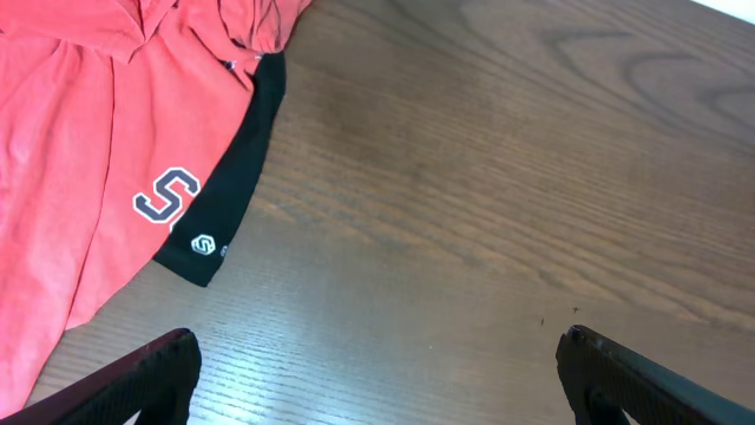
Estimate how much forward motion is left before the fingertips draw level with the black garment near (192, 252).
a. 31.7 in
b. 15.9 in
c. 4.0 in
d. 8.0 in
Answer: d
If I wanted my jaws lined up with the black garment, how far would I slide sideways?
a. left 6.2 in
b. right 6.2 in
Answer: a
